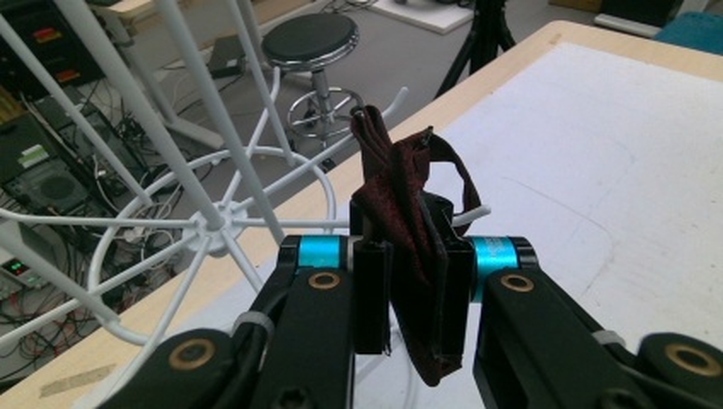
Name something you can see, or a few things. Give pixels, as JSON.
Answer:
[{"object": "stand", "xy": [210, 227]}, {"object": "band", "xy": [410, 195]}]

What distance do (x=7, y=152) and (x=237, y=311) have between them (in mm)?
1287

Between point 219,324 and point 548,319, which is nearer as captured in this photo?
point 548,319

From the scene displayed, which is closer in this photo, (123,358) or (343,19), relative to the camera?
(123,358)

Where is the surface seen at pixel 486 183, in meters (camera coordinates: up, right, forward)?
(0.024, 0.142, 0.422)

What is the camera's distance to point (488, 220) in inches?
15.22

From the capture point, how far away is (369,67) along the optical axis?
1.923 metres

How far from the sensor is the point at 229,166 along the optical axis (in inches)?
62.16

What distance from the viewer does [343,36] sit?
1145mm

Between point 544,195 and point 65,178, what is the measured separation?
135.3 centimetres

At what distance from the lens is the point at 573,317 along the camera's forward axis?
0.062 m

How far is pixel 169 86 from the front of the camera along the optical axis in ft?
6.769

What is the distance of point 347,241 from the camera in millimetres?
91

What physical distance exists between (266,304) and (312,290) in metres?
0.010

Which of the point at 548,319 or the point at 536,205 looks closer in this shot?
the point at 548,319

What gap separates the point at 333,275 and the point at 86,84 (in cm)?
272.6

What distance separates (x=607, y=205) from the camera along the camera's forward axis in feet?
1.250

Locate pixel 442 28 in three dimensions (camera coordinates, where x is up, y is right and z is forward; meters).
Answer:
(0.967, 0.441, 2.017)
